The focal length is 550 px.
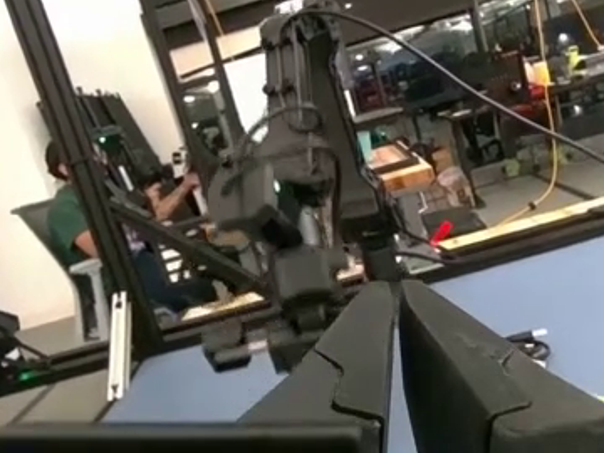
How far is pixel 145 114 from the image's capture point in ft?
12.983

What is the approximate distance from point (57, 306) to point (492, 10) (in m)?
4.225

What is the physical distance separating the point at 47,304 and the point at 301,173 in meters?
4.306

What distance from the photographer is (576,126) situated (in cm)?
422.7

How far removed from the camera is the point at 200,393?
0.651 m

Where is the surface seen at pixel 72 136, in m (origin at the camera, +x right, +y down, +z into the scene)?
(-0.307, -0.122, 0.760)

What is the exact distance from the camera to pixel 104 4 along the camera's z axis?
389.1 cm

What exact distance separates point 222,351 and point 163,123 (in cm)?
373.8

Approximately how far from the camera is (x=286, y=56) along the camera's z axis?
1.874 feet

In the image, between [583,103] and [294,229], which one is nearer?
[294,229]

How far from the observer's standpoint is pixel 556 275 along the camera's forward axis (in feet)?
2.098

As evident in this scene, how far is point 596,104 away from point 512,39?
2.940 ft

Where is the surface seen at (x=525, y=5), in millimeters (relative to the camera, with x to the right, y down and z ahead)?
(1892, -1866, 4386)

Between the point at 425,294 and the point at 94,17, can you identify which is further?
the point at 94,17

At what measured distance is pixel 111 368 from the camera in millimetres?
741

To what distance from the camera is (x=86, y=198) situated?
0.773m

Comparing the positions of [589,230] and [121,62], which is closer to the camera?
[589,230]

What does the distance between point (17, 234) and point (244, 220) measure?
4.321 meters

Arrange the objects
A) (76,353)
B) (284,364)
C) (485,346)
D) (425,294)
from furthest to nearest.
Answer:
(76,353), (284,364), (425,294), (485,346)

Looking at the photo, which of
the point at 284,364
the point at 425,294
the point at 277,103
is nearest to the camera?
the point at 425,294

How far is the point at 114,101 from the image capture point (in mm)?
3829

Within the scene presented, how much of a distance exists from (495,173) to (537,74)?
1.006 m

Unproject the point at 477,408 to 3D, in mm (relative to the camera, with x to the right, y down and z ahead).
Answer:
(20, 21, 61)
